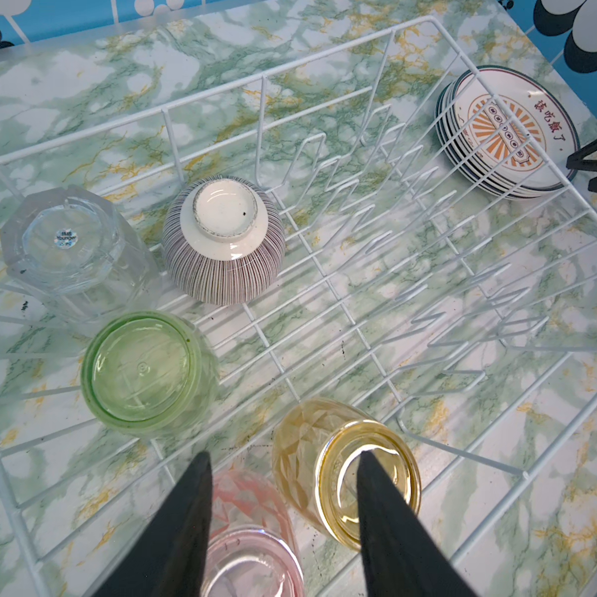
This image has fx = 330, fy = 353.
Operator: To push the pink tumbler at (x=245, y=516) away from the green tumbler at (x=147, y=372), which side of the pink tumbler at (x=245, y=516) does my hand go on, right or left, from the camera's view?
Robot: left
Operator: If I put my fingers on the right side of the amber tumbler at (x=306, y=454), from the camera's view, are they between the amber tumbler at (x=306, y=454) and the green tumbler at (x=147, y=372)?
Robot: no
Operator: If this picture were rotated 90 degrees counterclockwise, which of the green tumbler at (x=147, y=372) or the pink tumbler at (x=245, y=516) would be further left?
Robot: the green tumbler
